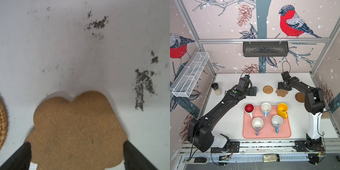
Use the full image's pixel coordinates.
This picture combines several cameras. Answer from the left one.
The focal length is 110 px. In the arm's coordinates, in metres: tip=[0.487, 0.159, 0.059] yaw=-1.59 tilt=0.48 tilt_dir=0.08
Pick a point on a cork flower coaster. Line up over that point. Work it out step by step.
Cork flower coaster: pixel (74, 126)
Spot straight below the gripper: (78, 129)
Error right in the image ≈ -0.007 m
Error up in the image ≈ 0.004 m
Image right, in the arm's axes = (cos(yaw), sin(yaw)) = (cos(-1.59), sin(-1.59)) = (-0.019, -1.000)
Image up, in the arm's axes = (-sin(yaw), cos(yaw)) = (1.000, -0.019)
Move = error right × image right + error up × image up = -0.007 × (-0.019, -1.000) + 0.004 × (1.000, -0.019) = (0.004, 0.007) m
Target = tip + move = (0.487, 0.159) + (0.004, 0.007) = (0.491, 0.166) m
Distance to move = √(0.004² + 0.007²) = 0.008 m
Already lined up (within 0.02 m)? 0.008 < 0.02, so yes
